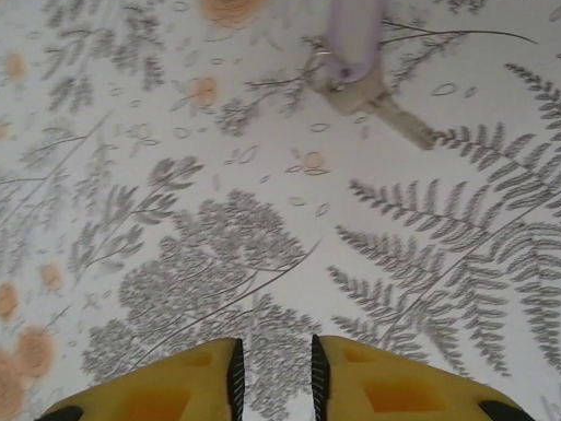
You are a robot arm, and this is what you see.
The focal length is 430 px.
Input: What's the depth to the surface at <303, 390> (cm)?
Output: about 19.2 centimetres
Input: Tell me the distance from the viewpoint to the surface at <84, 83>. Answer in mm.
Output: about 234 millimetres
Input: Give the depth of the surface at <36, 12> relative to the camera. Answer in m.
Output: about 0.247 metres
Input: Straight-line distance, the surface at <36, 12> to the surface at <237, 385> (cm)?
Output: about 26.3 centimetres
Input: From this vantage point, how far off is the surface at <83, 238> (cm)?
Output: about 24.0 centimetres
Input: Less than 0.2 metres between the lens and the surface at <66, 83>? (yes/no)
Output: no
